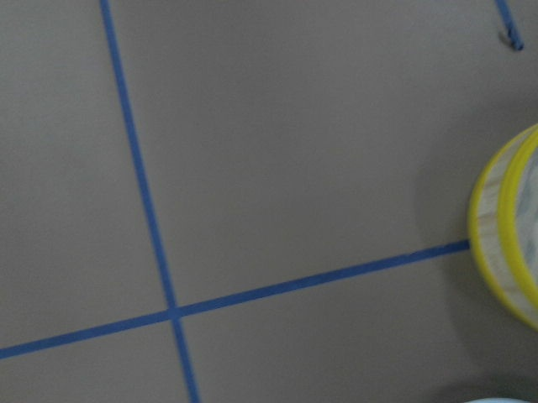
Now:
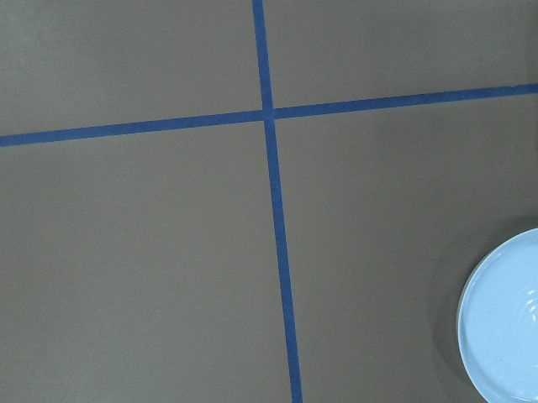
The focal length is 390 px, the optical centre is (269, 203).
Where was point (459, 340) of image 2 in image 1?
out of view
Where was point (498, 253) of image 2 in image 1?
out of view
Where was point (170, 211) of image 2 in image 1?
out of view
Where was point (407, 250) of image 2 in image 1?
out of view
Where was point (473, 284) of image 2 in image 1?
out of view
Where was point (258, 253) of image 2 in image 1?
out of view
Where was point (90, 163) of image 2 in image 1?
out of view
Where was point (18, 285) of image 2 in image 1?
out of view
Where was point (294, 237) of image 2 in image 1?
out of view
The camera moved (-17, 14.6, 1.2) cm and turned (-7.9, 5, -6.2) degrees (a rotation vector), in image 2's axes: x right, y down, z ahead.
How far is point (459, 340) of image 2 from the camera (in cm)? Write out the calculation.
In image 1: out of view, so can't triangulate
Estimated depth ~ 35.6 cm
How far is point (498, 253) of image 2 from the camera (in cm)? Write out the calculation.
In image 1: out of view, so can't triangulate
Estimated depth ~ 36.2 cm
